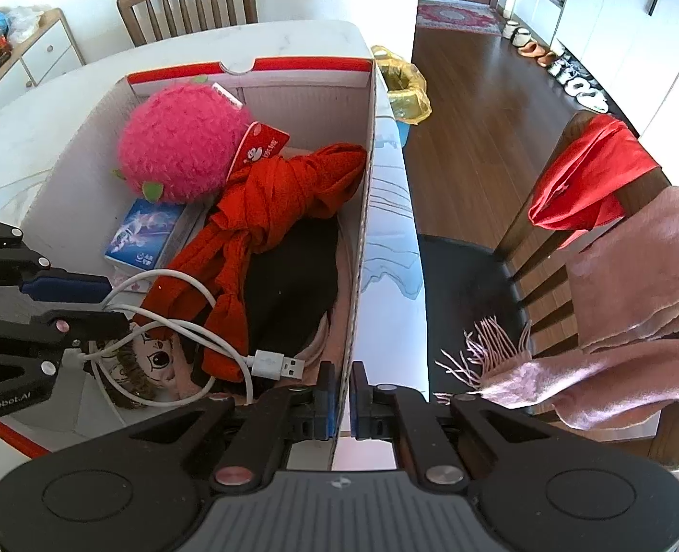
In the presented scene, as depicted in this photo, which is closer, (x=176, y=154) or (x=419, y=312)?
(x=176, y=154)

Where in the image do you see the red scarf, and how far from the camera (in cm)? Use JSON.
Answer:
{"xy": [275, 189], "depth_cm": 19.0}

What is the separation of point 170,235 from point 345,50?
34.0 cm

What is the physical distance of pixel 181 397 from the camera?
0.638 feet

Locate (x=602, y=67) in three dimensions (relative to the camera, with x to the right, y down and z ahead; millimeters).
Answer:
(1443, -1158, 1314)

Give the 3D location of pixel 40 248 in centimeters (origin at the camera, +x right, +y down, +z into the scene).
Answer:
(-19.2, -1.9, 16.9)

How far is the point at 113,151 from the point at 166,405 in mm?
196

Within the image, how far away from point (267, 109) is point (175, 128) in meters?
0.10

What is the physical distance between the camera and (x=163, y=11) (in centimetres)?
81.3

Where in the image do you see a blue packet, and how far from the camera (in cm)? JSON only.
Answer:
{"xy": [144, 240], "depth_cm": 22.2}

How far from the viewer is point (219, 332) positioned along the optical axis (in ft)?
0.58

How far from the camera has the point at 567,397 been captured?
0.37 m

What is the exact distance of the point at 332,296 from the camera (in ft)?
0.72

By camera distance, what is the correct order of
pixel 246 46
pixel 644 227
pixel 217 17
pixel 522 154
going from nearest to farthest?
pixel 644 227
pixel 246 46
pixel 217 17
pixel 522 154

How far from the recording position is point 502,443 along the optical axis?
61 millimetres

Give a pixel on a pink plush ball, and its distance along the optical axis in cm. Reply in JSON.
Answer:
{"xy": [181, 144], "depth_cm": 17.7}

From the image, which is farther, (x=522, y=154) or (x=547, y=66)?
(x=547, y=66)

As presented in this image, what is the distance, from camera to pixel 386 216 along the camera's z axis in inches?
10.93

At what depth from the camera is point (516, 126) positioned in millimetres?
1399

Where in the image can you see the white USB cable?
(190, 334)

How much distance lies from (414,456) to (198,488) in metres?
0.04
